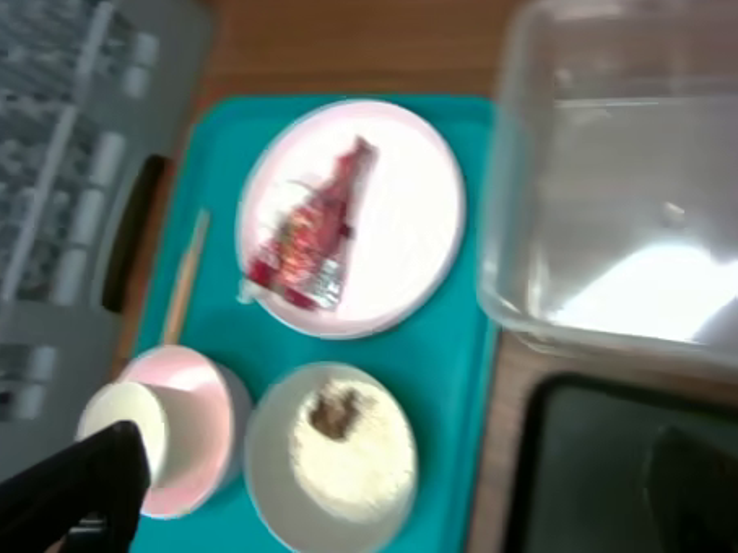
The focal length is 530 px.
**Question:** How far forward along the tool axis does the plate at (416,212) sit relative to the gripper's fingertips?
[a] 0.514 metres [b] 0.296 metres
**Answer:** b

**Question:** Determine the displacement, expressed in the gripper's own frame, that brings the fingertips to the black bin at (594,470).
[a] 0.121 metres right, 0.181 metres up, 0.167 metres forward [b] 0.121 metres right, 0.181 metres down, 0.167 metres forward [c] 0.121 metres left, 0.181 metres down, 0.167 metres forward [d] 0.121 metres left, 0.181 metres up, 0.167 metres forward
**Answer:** b

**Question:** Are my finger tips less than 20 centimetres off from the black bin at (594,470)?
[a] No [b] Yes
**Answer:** a

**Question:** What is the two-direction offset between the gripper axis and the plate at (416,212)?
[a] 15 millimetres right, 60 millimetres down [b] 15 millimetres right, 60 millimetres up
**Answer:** a

